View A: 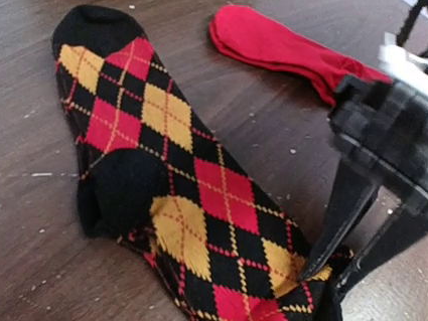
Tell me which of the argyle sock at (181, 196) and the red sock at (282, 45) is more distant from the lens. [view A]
Of the pair the argyle sock at (181, 196) and the red sock at (282, 45), the one farther out is the red sock.
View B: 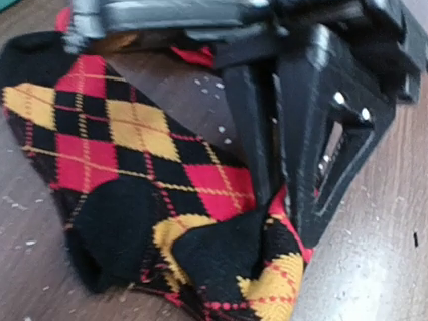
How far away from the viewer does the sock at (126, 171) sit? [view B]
The range from the camera to the sock at (126, 171) is 17.3 cm.
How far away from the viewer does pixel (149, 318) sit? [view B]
The distance between the lens and pixel (149, 318) is 13.7 cm.
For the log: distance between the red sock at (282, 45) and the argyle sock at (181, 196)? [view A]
In the real scene, the red sock at (282, 45) and the argyle sock at (181, 196) are separated by 18.8 cm, point to point.
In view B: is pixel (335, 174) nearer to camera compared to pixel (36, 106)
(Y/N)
Y
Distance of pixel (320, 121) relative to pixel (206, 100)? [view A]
Pixel (320, 121) lies at a distance from pixel (206, 100) of about 9.1 cm.
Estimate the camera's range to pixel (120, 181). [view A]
The z-distance from the camera to pixel (120, 181) is 16.5 cm.
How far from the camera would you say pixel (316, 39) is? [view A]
The camera sees pixel (316, 39) at a depth of 33.8 cm.
